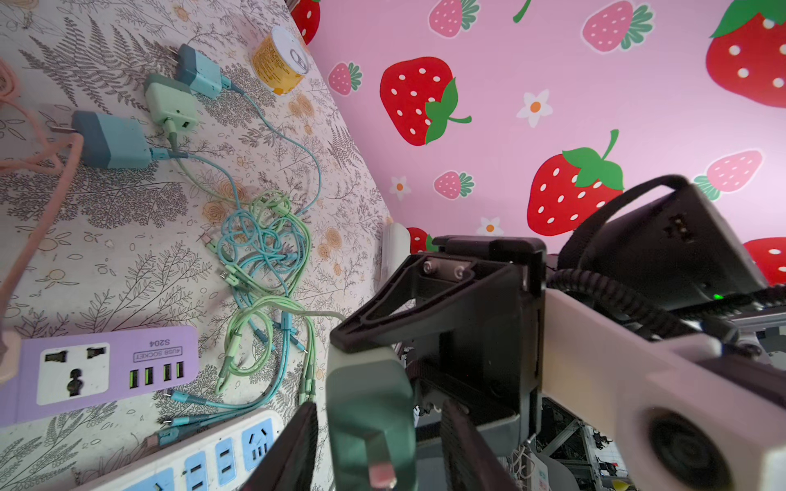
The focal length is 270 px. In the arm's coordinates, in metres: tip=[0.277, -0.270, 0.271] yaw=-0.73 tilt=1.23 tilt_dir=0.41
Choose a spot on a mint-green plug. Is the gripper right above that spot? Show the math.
Mint-green plug: at (365, 383)
Spot straight below the gripper: (378, 416)
Error right in the picture ≈ -0.015 m
Error up in the picture ≈ 0.008 m
Picture right, in the arm's axes = (cos(yaw), sin(yaw)) = (cos(-0.73), sin(-0.73)) = (0.745, -0.667)
Picture up, in the arm's axes = (-sin(yaw), cos(yaw)) = (0.667, 0.745)
Move = error right × picture right + error up × picture up = -0.015 × (0.745, -0.667) + 0.008 × (0.667, 0.745) = (-0.006, 0.016) m
Target = tip + move = (0.277, -0.270) + (-0.006, 0.016) = (0.271, -0.254) m
Distance to move = √((-0.006)² + 0.016²) = 0.017 m
Lined up (within 0.02 m)? 0.017 < 0.02, so yes
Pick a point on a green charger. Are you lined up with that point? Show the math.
Green charger: at (170, 106)
Spot straight below the gripper: (378, 416)
Error right in the picture ≈ -0.097 m
Error up in the picture ≈ 0.294 m
Picture right, in the arm's axes = (cos(yaw), sin(yaw)) = (cos(-0.73), sin(-0.73)) = (0.745, -0.667)
Picture up, in the arm's axes = (-sin(yaw), cos(yaw)) = (0.667, 0.745)
Move = error right × picture right + error up × picture up = -0.097 × (0.745, -0.667) + 0.294 × (0.667, 0.745) = (0.124, 0.284) m
Target = tip + move = (0.277, -0.270) + (0.124, 0.284) = (0.401, 0.014) m
Distance to move = √(0.124² + 0.284²) = 0.310 m
Lined up (within 0.02 m)? 0.310 ≥ 0.02, so no
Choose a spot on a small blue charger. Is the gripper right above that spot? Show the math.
Small blue charger: at (197, 69)
Spot straight below the gripper: (378, 416)
Error right in the picture ≈ -0.095 m
Error up in the picture ≈ 0.370 m
Picture right, in the arm's axes = (cos(yaw), sin(yaw)) = (cos(-0.73), sin(-0.73)) = (0.745, -0.667)
Picture up, in the arm's axes = (-sin(yaw), cos(yaw)) = (0.667, 0.745)
Move = error right × picture right + error up × picture up = -0.095 × (0.745, -0.667) + 0.370 × (0.667, 0.745) = (0.176, 0.339) m
Target = tip + move = (0.277, -0.270) + (0.176, 0.339) = (0.453, 0.069) m
Distance to move = √(0.176² + 0.339²) = 0.382 m
Lined up (within 0.02 m)? 0.382 ≥ 0.02, so no
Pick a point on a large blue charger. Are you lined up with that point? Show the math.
Large blue charger: at (111, 140)
Spot straight below the gripper: (378, 416)
Error right in the picture ≈ -0.117 m
Error up in the picture ≈ 0.218 m
Picture right, in the arm's axes = (cos(yaw), sin(yaw)) = (cos(-0.73), sin(-0.73)) = (0.745, -0.667)
Picture up, in the arm's axes = (-sin(yaw), cos(yaw)) = (0.667, 0.745)
Move = error right × picture right + error up × picture up = -0.117 × (0.745, -0.667) + 0.218 × (0.667, 0.745) = (0.058, 0.240) m
Target = tip + move = (0.277, -0.270) + (0.058, 0.240) = (0.335, -0.030) m
Distance to move = √(0.058² + 0.240²) = 0.247 m
Lined up (within 0.02 m)? 0.247 ≥ 0.02, so no
